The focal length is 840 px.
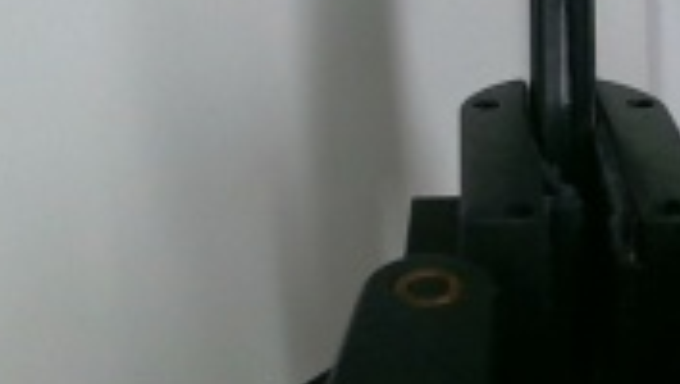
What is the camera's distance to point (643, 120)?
0.090 m

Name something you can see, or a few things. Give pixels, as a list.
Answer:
- lid (213, 17)

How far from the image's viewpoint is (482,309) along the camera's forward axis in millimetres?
67

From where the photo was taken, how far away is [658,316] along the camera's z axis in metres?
0.074

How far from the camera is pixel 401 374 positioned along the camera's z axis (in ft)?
0.203

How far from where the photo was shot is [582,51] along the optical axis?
0.091 m

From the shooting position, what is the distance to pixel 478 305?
6.8 cm

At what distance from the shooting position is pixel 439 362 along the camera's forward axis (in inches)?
2.46

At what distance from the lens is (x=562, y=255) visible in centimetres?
8.3
